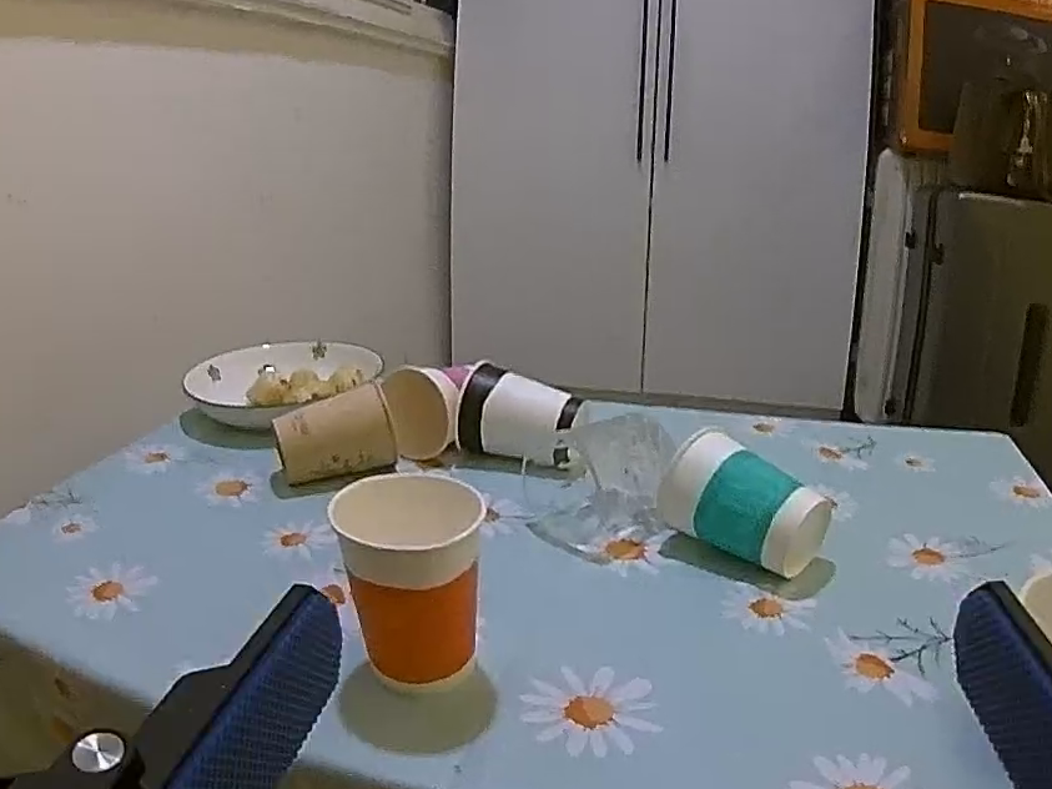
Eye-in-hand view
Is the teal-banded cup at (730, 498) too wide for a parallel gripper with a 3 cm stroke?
Yes.
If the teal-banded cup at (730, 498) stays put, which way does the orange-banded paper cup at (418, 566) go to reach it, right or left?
Right.
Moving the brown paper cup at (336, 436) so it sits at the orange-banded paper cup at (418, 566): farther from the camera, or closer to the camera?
Closer.
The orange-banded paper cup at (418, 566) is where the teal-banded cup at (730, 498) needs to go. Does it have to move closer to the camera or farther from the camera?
Closer.
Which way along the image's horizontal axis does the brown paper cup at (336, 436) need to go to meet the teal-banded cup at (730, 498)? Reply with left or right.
Right.
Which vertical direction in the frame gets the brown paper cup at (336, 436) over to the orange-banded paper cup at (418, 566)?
Down.
